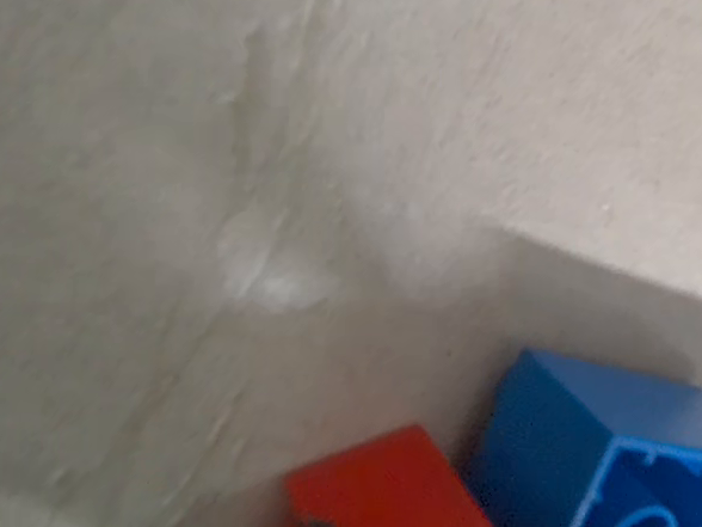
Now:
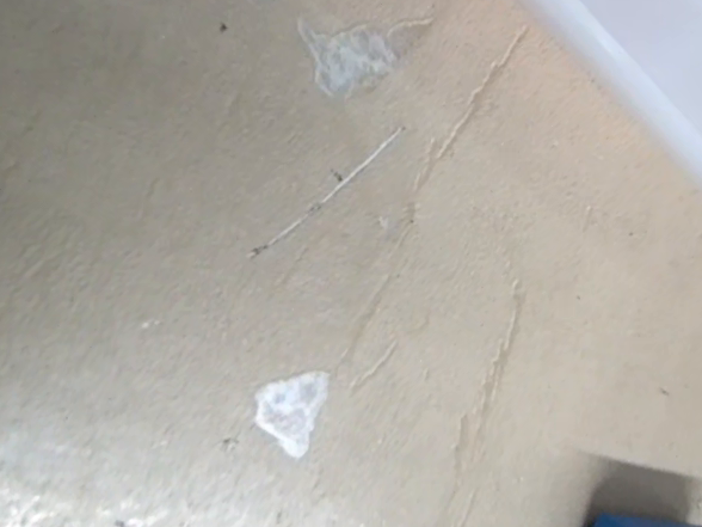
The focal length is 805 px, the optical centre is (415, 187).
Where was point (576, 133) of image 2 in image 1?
out of view
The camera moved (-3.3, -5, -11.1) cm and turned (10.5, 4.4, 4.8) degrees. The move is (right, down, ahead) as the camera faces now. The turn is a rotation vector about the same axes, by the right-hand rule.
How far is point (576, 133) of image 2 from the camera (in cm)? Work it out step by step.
Same point in image 1: out of view, so can't triangulate
Depth ≈ 20.1 cm
